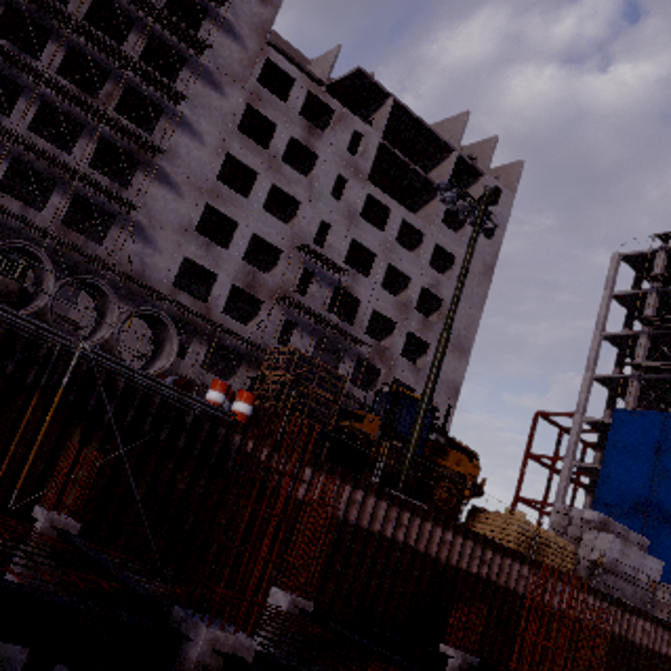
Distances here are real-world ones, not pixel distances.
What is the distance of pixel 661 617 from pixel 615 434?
28145mm

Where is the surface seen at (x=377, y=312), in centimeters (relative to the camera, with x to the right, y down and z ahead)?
(289, -187, 5348)

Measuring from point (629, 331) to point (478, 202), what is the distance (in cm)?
4282

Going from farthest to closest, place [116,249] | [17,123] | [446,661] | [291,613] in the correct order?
1. [116,249]
2. [17,123]
3. [446,661]
4. [291,613]

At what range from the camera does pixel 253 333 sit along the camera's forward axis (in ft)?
150

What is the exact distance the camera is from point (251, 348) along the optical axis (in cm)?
4527

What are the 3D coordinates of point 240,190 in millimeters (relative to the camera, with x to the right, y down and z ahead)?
(-7413, -11147, 50667)

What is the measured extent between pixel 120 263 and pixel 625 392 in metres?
46.6

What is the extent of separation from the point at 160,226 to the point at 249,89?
40.1 ft

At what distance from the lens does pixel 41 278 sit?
49.4 ft

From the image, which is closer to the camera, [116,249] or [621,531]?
[621,531]

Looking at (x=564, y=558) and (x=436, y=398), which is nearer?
(x=564, y=558)

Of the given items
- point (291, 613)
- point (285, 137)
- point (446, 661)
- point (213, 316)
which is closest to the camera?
point (291, 613)

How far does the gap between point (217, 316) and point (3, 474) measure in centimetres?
3103

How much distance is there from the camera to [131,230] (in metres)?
39.2

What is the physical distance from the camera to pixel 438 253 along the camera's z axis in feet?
198

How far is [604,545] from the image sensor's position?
28911 millimetres

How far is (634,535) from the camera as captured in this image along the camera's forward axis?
31101mm

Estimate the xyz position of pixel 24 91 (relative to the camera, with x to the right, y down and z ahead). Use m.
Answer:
(-17.88, -14.08, 35.88)

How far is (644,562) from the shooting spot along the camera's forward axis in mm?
30310

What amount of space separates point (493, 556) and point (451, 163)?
1665 inches

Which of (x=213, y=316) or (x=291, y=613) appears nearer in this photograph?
(x=291, y=613)

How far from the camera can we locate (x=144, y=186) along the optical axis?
40.7m
